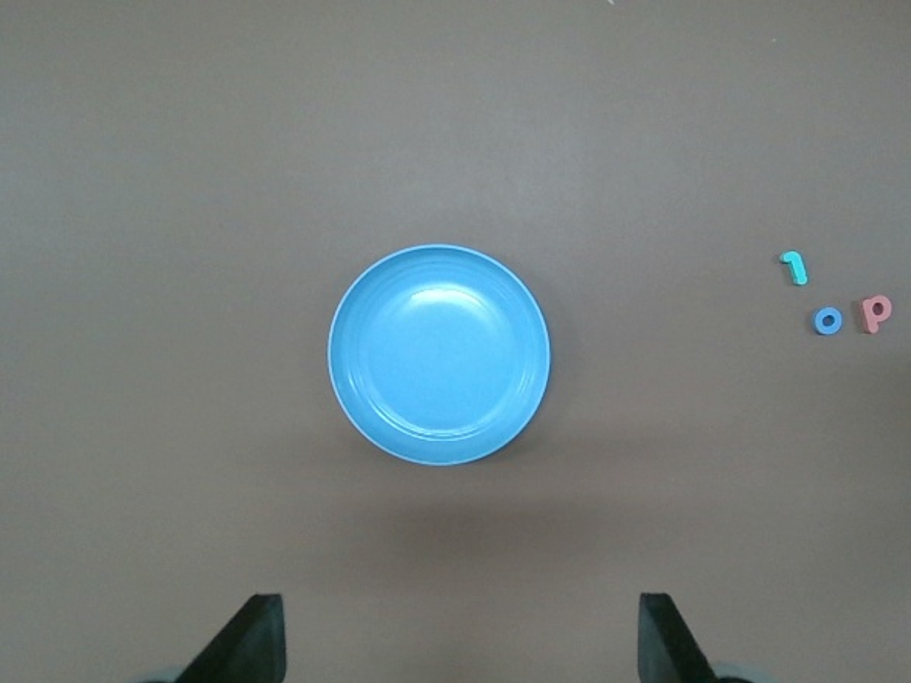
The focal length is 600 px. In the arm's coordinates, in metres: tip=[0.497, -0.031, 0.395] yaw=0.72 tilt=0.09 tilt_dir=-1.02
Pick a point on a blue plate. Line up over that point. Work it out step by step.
Blue plate: pixel (439, 357)
Going straight down, the gripper lands at: (496, 371)
Offset right in the image ~ -0.052 m
Offset up in the image ~ 0.014 m
Image right, in the arm's axes = (cos(yaw), sin(yaw)) = (cos(0.72), sin(0.72)) = (0.752, 0.659)
Image up, in the arm's axes = (-sin(yaw), cos(yaw)) = (-0.659, 0.752)
Move = offset right * image right + offset up * image up = -0.052 * (0.752, 0.659) + 0.014 * (-0.659, 0.752) = (-0.048, -0.024) m
Target = tip + move = (0.497, -0.031) + (-0.048, -0.024) = (0.449, -0.055) m
Length of the move = sqrt((-0.048)**2 + (-0.024)**2) = 0.054 m
Lined up before moving (within 0.02 m)? 0.054 >= 0.02, so no
